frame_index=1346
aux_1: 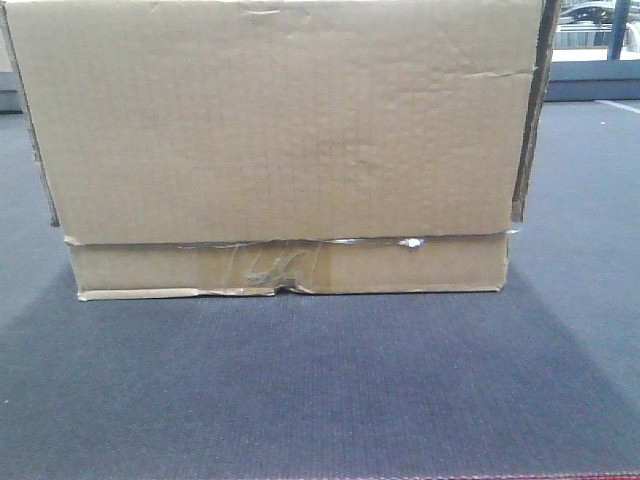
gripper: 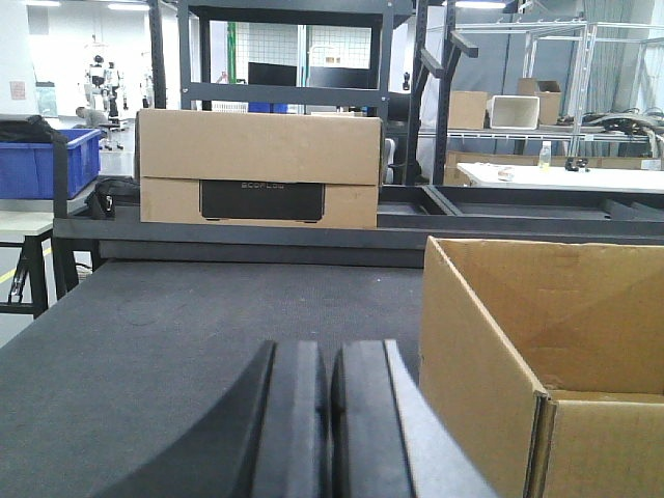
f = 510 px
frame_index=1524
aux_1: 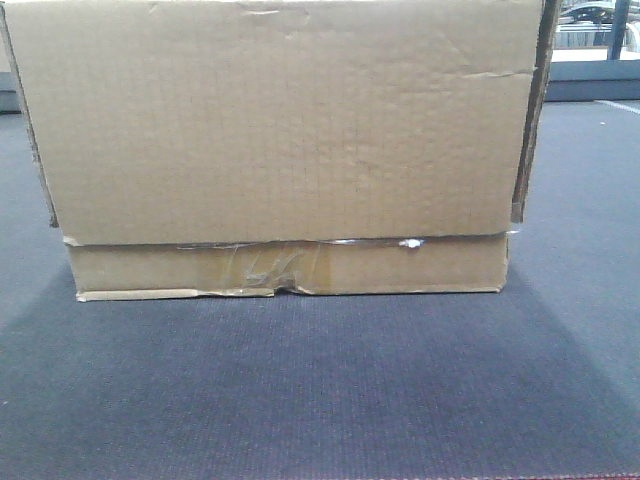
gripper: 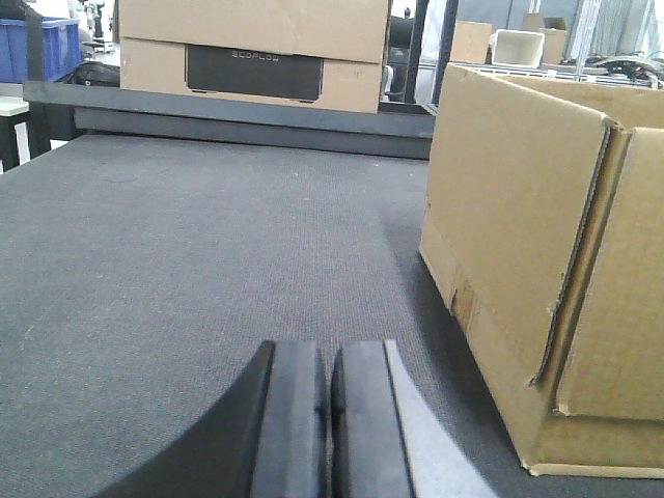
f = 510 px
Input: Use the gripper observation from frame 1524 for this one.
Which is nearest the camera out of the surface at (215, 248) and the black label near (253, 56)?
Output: the surface at (215, 248)
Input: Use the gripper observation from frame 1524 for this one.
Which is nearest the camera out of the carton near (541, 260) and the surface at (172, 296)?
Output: the carton near (541, 260)
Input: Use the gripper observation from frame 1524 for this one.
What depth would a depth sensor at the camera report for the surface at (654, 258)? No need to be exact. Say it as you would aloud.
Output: twenty-four centimetres
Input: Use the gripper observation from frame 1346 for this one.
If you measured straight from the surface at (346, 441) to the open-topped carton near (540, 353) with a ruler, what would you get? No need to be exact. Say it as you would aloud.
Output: fifty-nine centimetres
